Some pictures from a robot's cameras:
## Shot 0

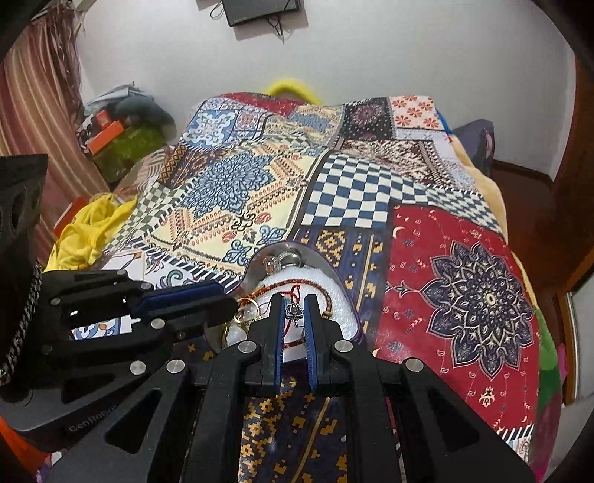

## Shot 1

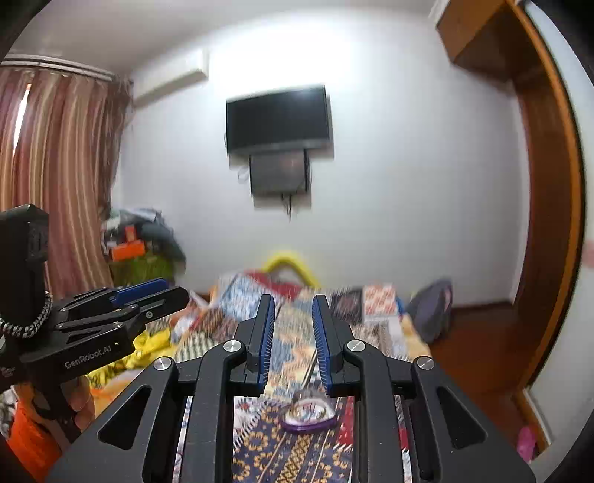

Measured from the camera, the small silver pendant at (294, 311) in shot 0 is 5.7 inches away.
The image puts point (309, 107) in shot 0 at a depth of 23.5 inches.
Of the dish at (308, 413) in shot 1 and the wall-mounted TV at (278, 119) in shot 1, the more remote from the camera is the wall-mounted TV.
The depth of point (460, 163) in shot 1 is 48.3 inches.
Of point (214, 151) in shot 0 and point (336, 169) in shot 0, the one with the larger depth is point (214, 151) in shot 0.
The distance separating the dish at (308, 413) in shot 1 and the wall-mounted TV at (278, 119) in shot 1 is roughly 61.4 inches.
